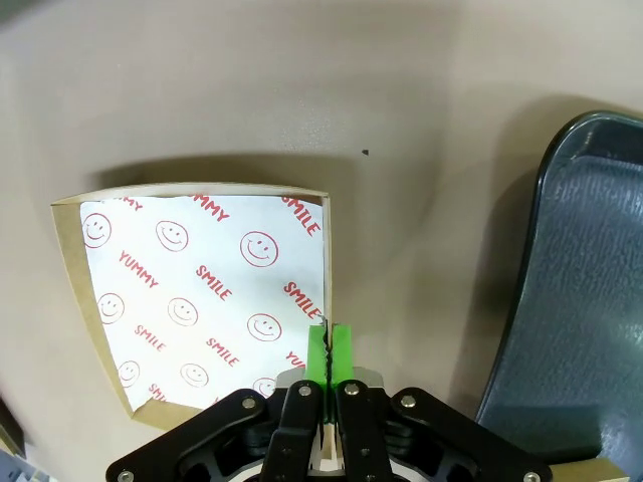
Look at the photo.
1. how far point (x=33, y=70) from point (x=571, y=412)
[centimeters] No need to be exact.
About 38cm.
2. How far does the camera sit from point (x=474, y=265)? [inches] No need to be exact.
It's roughly 6in from the lens.
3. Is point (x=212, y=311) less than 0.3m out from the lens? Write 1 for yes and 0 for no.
1
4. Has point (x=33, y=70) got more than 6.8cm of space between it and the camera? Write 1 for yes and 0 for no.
1
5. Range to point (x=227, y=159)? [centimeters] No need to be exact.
About 15cm.
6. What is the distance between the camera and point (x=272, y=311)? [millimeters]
Close to 169mm.
